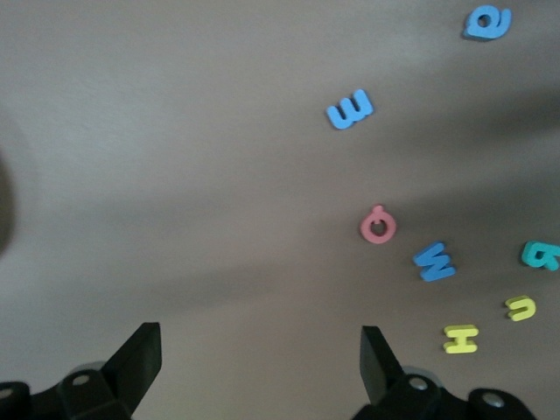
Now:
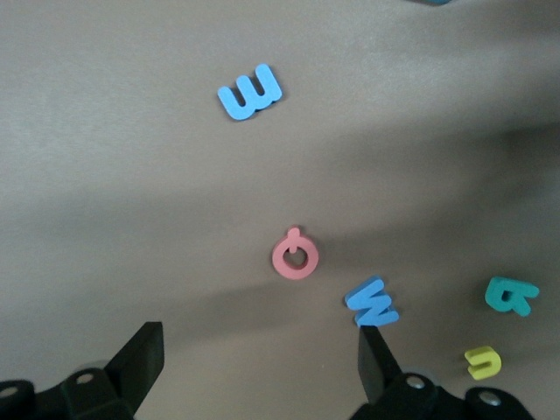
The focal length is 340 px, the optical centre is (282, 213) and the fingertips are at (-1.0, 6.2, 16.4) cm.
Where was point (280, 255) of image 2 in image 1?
[367, 226]
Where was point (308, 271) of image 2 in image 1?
[388, 237]
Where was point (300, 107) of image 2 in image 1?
[386, 118]
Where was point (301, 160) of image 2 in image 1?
[385, 156]
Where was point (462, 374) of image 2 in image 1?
[503, 317]
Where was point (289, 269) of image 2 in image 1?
[373, 236]
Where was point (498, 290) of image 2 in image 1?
[532, 250]
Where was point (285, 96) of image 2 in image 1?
[375, 111]
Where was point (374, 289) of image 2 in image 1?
[436, 250]
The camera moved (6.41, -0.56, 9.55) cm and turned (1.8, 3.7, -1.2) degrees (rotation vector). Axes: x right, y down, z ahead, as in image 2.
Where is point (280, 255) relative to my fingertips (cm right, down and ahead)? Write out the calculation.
Match in image 1: (367, 226)
Lens distortion: small
Corrected for the turn = (367, 226) rotated by (-1.8, -3.7, 1.2) degrees = (344, 238)
Shift in x = 344 - 280 = 64 px
Pixels from centre = 344 - 282 = 62 px
Depth = (focal length * move right - pixels from centre * move ahead) / shift = (340 * 6.41 - 62 * 9.55) / 64 = (2179.4 - 592.1) / 64 = 1587.3 / 64 = 24.8 cm
Right of the camera = (x - centre x) * depth / focal length = (280 - 282) * 24.8 / 340 = -0.1 cm
Down from the camera = (y - centre y) * depth / focal length = (255 - 213) * 24.8 / 340 = 3.1 cm
From the fingertips = (right, down, depth) - fingertips = (-0.1, 3.1, 24.8) - (-1.0, 6.2, 16.4) = (0.9, -3.1, 8.4) cm
Between the fingers? no
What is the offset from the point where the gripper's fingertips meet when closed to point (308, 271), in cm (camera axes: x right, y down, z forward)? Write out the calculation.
Match in image 1: (388, 237)
Lens distortion: small
Corrected for the turn = (388, 237) rotated by (-1.8, -3.7, 1.2) degrees = (364, 249)
Shift in x = 364 - 308 = 56 px
Pixels from centre = 364 - 282 = 82 px
Depth = (focal length * move right - pixels from centre * move ahead) / shift = (340 * 6.41 - 82 * 9.55) / 56 = (2179.4 - 783.1) / 56 = 1396.3 / 56 = 24.9 cm
Right of the camera = (x - centre x) * depth / focal length = (308 - 282) * 24.9 / 340 = 1.9 cm
Down from the camera = (y - centre y) * depth / focal length = (271 - 213) * 24.9 / 340 = 4.2 cm
From the fingertips = (right, down, depth) - fingertips = (1.9, 4.2, 24.9) - (-1.0, 6.2, 16.4) = (2.9, -2.0, 8.5) cm
Between the fingers? no
